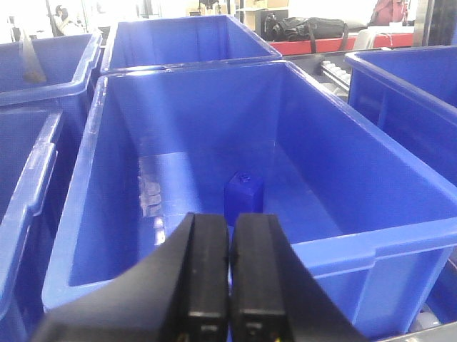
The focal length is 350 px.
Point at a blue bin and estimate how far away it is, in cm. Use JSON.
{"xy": [156, 44], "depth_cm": 105.7}
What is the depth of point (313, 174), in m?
0.58
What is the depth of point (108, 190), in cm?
43.6
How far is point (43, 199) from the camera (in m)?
0.35
